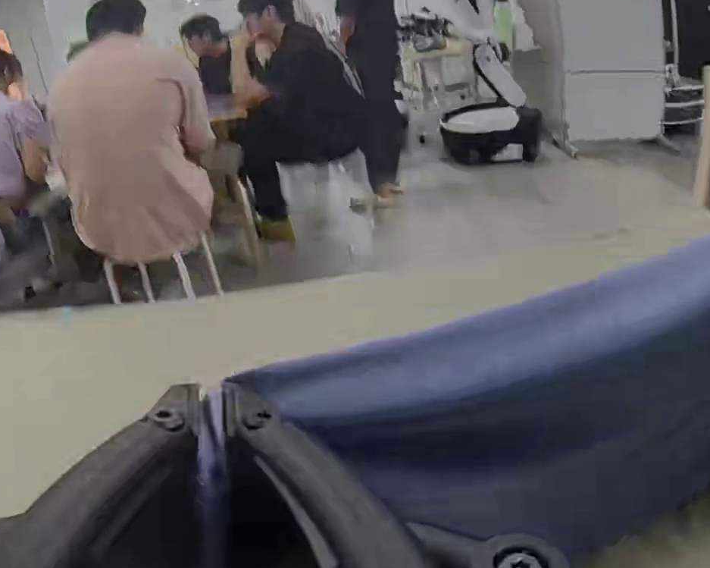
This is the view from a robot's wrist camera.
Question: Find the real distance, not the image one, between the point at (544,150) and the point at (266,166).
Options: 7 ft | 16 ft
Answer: 7 ft

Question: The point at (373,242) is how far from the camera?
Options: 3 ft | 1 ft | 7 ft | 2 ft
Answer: 7 ft

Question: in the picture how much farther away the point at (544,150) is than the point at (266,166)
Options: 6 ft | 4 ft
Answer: 4 ft

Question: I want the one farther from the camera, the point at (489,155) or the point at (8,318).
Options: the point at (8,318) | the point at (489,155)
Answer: the point at (489,155)

